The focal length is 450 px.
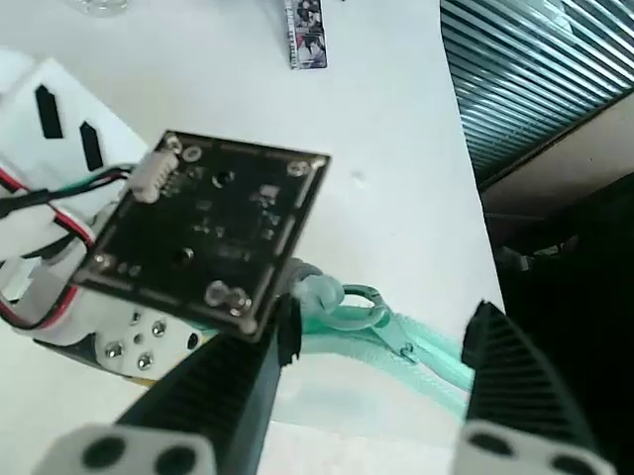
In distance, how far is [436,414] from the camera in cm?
43.3

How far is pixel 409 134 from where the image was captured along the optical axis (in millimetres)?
544

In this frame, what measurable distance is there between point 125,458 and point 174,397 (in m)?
0.02

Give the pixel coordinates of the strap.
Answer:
[416,350]

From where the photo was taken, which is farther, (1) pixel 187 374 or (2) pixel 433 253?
(2) pixel 433 253

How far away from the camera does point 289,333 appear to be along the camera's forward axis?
126 mm

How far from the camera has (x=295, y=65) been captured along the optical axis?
0.47 metres

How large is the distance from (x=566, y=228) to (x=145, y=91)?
1.35m

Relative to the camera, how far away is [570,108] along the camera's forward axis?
41.98 inches

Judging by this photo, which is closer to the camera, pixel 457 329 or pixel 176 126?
pixel 176 126

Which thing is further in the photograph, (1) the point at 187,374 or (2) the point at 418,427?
(2) the point at 418,427

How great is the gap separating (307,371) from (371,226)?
0.17m

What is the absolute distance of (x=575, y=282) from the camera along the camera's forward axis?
0.69 meters

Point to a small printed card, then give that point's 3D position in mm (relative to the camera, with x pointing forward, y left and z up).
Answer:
(305,34), at (472, 22, 215)

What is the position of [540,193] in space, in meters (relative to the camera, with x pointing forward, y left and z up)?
(1.270, -0.605, 0.126)

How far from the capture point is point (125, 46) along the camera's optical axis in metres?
0.38

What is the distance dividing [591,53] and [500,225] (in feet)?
2.02

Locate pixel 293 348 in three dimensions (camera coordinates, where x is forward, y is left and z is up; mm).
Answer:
(129, 10, -32)

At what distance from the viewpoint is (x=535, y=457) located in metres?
0.07
